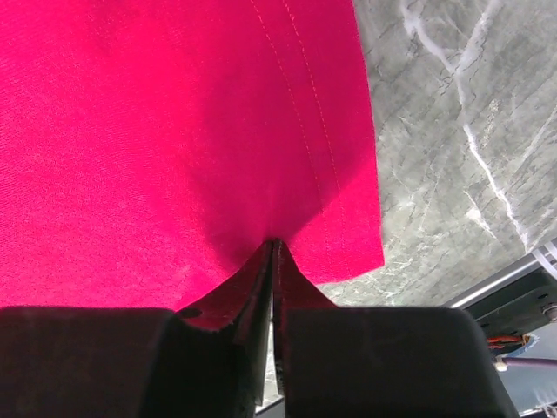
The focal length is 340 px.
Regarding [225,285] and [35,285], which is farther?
[35,285]

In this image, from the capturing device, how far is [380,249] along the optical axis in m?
0.162

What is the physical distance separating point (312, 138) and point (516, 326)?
0.764 feet

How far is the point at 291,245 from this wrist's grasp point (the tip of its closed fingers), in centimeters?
0.9

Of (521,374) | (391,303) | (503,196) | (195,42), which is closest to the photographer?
(195,42)

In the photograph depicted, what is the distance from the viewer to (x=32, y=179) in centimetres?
10.5

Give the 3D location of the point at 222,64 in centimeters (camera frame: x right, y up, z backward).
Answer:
(-1.7, 3.8, -9.0)

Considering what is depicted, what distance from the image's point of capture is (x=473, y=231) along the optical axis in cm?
16.4

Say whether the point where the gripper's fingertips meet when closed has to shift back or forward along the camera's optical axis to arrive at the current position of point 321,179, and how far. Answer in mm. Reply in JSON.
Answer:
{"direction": "back", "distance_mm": 26}

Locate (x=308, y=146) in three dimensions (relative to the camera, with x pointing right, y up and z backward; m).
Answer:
(0.008, 0.020, -0.112)

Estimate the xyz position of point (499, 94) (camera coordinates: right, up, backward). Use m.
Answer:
(0.069, 0.036, -0.110)

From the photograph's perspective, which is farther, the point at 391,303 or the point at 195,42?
the point at 391,303

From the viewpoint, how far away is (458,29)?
0.304 feet

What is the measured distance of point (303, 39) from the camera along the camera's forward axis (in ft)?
0.290

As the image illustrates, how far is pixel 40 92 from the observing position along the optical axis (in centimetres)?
8.8

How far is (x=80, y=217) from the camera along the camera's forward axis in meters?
0.119

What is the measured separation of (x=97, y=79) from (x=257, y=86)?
42 millimetres

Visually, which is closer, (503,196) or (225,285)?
(225,285)

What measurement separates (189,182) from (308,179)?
4.1cm

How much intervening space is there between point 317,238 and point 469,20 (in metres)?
0.091

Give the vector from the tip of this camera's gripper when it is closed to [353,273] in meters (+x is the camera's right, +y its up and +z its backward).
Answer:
(0.039, -0.014, -0.022)

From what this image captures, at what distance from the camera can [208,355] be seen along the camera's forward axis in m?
0.045

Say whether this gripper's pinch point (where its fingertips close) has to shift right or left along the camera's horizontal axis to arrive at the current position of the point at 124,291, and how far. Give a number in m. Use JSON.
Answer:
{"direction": "left", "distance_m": 0.067}

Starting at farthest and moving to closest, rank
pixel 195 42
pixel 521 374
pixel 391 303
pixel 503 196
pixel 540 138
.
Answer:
1. pixel 521 374
2. pixel 391 303
3. pixel 503 196
4. pixel 540 138
5. pixel 195 42

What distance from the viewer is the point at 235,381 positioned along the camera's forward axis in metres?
0.062

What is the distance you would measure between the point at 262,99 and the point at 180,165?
34 mm

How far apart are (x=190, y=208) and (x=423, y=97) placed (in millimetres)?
87
